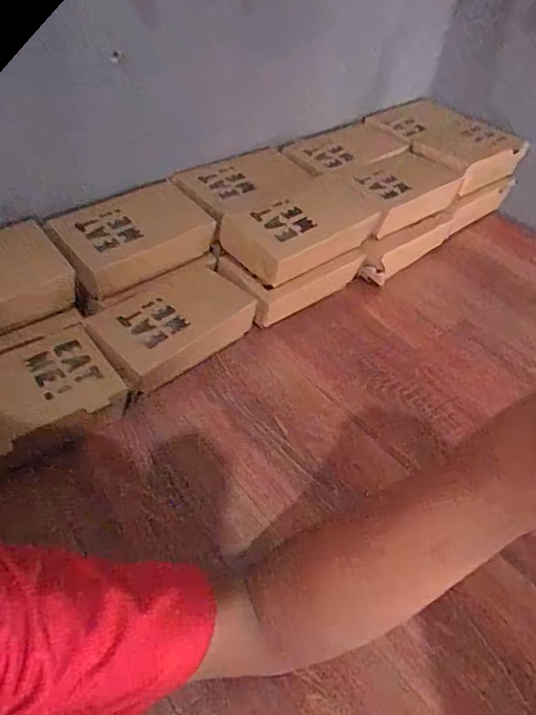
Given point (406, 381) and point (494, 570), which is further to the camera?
point (406, 381)

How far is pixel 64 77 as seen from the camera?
63.2cm

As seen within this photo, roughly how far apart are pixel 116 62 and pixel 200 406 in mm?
372

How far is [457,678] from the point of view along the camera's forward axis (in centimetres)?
36.2

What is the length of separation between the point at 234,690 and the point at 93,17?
0.56 m

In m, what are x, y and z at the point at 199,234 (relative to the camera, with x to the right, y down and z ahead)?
(-0.074, -0.133, 0.572)

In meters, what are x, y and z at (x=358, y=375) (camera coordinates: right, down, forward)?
(0.096, 0.020, 0.563)

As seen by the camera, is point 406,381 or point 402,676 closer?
point 402,676

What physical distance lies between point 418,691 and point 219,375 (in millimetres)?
320

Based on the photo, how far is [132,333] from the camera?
0.51 metres

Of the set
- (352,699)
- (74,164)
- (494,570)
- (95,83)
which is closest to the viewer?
(352,699)

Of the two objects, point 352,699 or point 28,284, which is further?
point 28,284

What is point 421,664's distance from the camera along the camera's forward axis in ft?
1.20

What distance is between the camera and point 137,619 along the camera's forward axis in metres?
0.27

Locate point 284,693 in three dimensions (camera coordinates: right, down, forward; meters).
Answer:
(0.011, 0.221, 0.349)

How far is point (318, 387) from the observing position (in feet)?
1.79

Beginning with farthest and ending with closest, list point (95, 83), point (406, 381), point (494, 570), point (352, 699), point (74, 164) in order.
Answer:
point (74, 164) → point (95, 83) → point (406, 381) → point (494, 570) → point (352, 699)

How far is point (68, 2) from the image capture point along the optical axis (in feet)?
1.53

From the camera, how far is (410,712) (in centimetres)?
34.7

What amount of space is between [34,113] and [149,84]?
22.8 centimetres

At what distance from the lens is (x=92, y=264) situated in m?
0.52

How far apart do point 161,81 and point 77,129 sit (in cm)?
21.9

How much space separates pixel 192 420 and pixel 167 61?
0.36m
